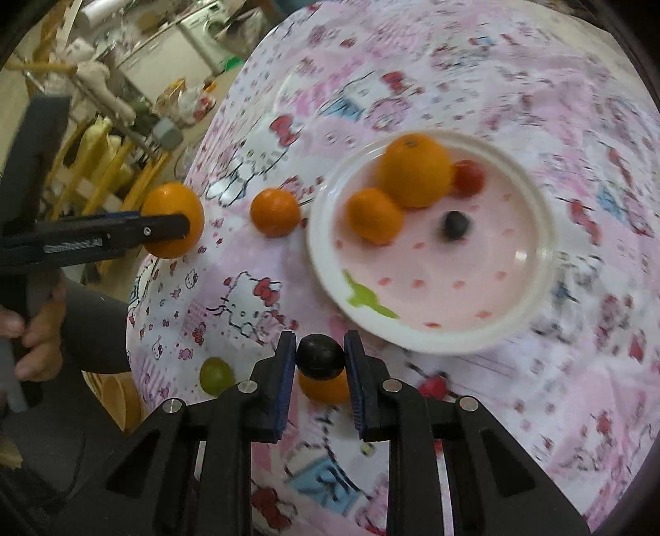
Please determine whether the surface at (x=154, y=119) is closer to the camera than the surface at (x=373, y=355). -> No
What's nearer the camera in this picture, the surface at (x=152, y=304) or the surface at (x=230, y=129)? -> Comparing the surface at (x=152, y=304) with the surface at (x=230, y=129), the nearer to the camera is the surface at (x=152, y=304).
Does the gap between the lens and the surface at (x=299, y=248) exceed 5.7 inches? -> Yes
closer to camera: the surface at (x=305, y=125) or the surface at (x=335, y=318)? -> Between the surface at (x=335, y=318) and the surface at (x=305, y=125), the nearer to the camera turns out to be the surface at (x=335, y=318).
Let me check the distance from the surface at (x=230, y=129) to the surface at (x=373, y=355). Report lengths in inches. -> Measured in 3D, the distance from the surface at (x=230, y=129) to the surface at (x=373, y=355) is 15.0 inches.
